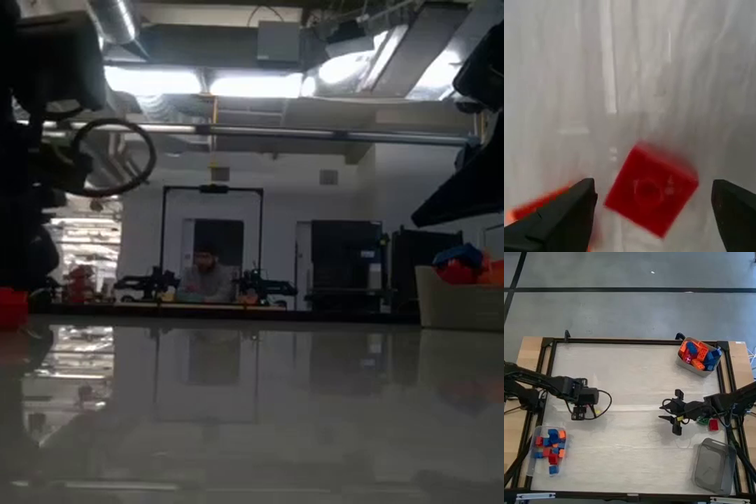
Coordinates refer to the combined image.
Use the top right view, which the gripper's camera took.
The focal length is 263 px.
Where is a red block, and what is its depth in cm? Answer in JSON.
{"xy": [650, 190], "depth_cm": 11.8}
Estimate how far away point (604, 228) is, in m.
0.148
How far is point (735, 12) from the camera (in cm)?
11.1
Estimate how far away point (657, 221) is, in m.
0.120
